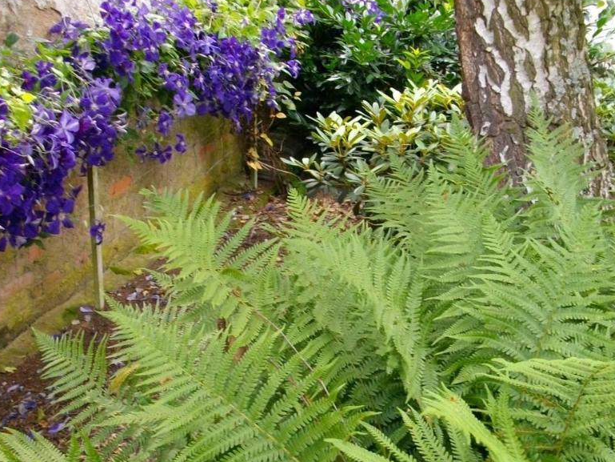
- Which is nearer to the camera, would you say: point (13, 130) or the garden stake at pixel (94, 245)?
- Point (13, 130)
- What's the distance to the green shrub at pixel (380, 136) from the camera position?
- 4.30 metres
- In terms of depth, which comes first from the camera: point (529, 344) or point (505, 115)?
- Point (529, 344)
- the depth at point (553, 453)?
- 2.40 metres
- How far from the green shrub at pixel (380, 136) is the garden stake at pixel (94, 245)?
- 1.18 metres
